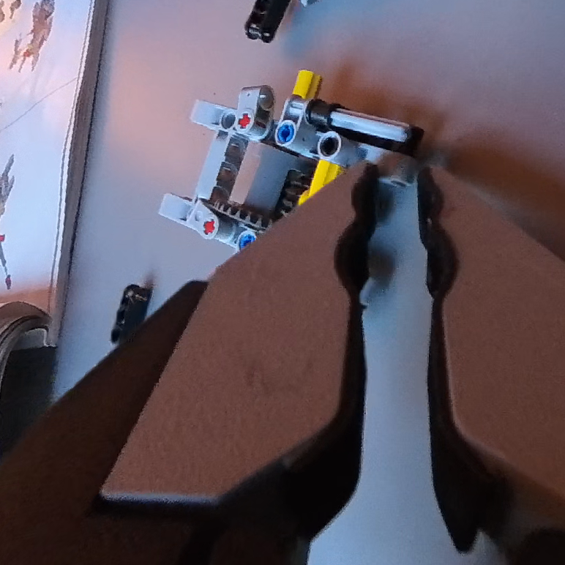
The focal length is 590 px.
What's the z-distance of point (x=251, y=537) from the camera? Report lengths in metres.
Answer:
0.065
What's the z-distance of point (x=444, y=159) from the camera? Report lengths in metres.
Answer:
0.149
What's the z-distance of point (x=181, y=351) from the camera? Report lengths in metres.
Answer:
0.088
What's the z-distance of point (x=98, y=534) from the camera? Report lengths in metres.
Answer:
0.069
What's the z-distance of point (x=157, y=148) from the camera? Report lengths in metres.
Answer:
0.266
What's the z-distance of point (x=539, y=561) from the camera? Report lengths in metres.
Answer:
0.057
